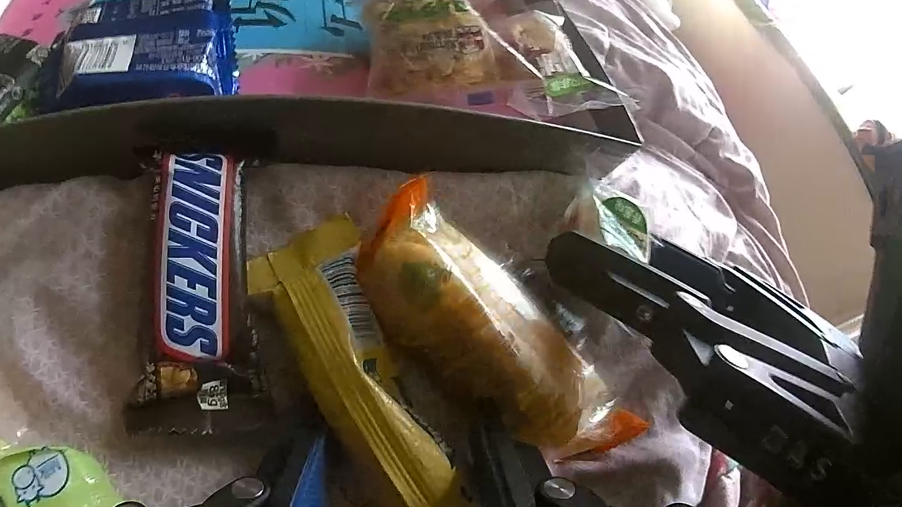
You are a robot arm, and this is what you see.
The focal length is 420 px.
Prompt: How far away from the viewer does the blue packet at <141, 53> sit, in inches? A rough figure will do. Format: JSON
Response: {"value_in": 4}

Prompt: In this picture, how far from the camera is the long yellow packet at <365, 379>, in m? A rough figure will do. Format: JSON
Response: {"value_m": 0.10}

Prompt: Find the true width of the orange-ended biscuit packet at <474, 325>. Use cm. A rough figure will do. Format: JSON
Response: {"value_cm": 3}

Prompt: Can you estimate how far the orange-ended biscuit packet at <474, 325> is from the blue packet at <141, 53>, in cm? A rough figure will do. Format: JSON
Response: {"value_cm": 12}

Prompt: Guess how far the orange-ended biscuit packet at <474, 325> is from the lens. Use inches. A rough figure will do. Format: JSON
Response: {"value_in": 4}

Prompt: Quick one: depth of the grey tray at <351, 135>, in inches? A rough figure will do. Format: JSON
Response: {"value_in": 5}

